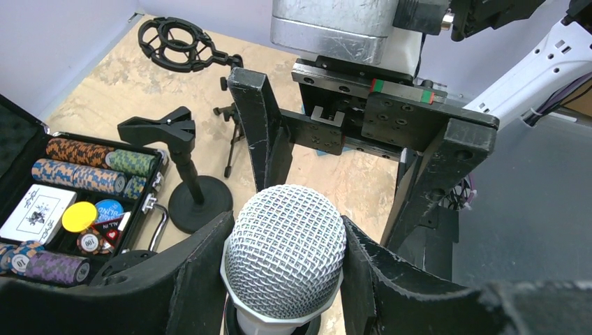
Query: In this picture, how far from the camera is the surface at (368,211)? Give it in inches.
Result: About 22.3 in from the camera.
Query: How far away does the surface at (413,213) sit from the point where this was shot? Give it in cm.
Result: Looks like 17.7 cm.
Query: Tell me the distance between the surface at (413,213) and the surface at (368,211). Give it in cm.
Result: That's roughly 39.7 cm.
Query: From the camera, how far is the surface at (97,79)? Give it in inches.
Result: The surface at (97,79) sits about 25.7 in away.
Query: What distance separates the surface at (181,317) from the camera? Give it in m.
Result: It's about 0.080 m away.
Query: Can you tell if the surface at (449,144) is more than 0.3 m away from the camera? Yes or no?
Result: no
